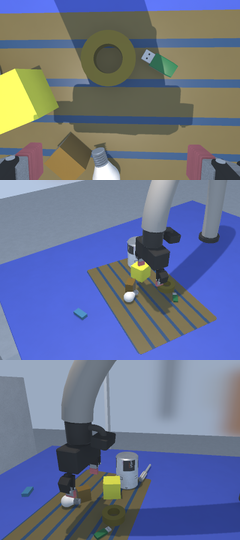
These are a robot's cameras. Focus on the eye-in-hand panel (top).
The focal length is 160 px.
Fingertips: closer than 5 cm to the roll of tape at (102, 42)?
Options: No | Yes
No
To grab the bulb at (104, 168), do I steer left or right?
Options: right | left
left
Do we move right or left to line up with the block at (69, 159)?
Options: left | right
left
From where this photo was taken, how far away is the bulb at (104, 168)?
Options: 10.4 cm | 19.0 cm | 63.6 cm | 34.8 cm
19.0 cm
From the jaws, how far left or right is the plug at (159, 63)?
Options: 5.2 cm right | 5.2 cm left
5.2 cm right
